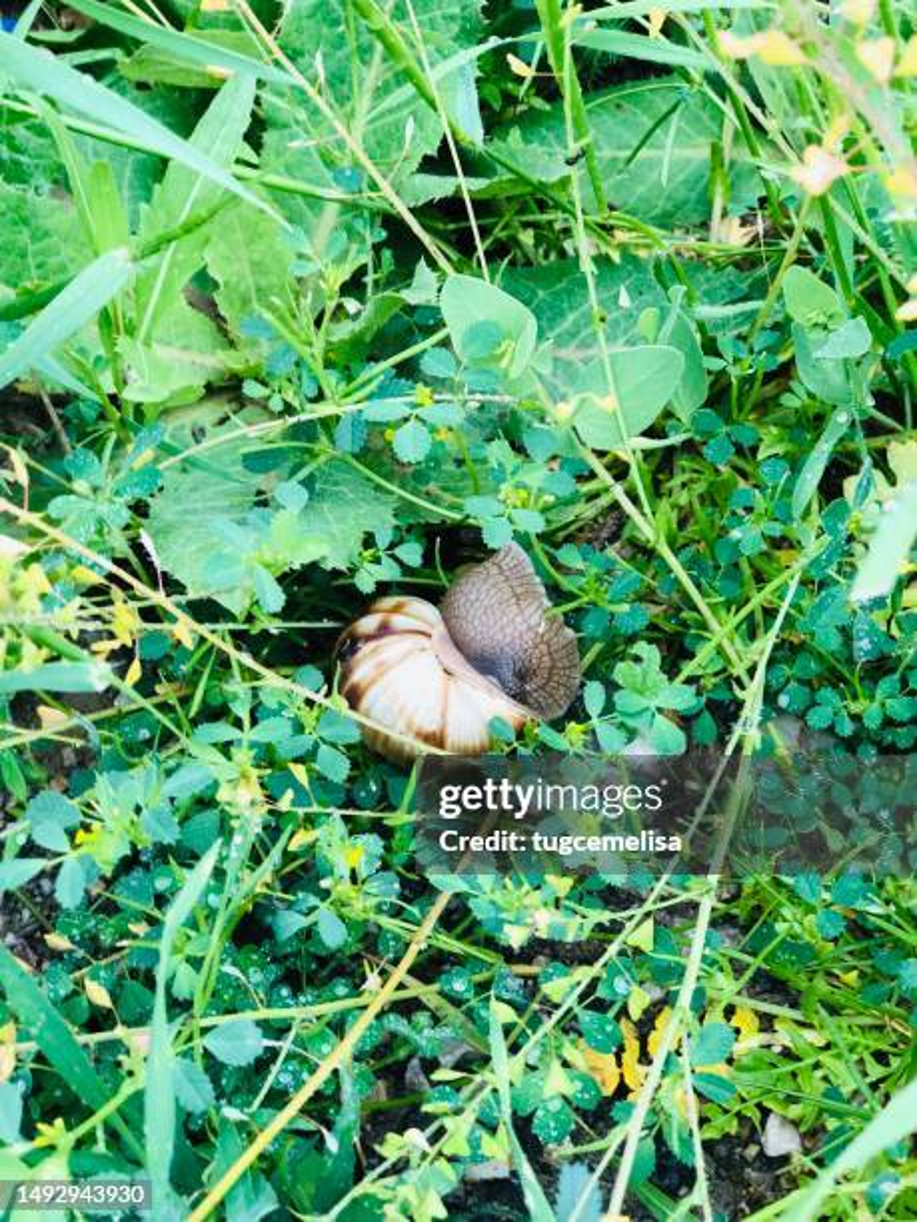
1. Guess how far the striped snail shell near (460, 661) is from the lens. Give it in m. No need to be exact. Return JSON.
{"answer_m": 0.39}
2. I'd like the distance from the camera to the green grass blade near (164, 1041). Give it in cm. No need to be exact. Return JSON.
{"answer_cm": 32}
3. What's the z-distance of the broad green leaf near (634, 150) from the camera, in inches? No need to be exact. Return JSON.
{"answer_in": 16}
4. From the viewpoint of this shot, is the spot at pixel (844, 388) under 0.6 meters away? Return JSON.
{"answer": true}
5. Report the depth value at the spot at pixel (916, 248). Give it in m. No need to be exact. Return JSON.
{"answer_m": 0.36}
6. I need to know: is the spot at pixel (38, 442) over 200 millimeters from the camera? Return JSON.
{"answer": true}
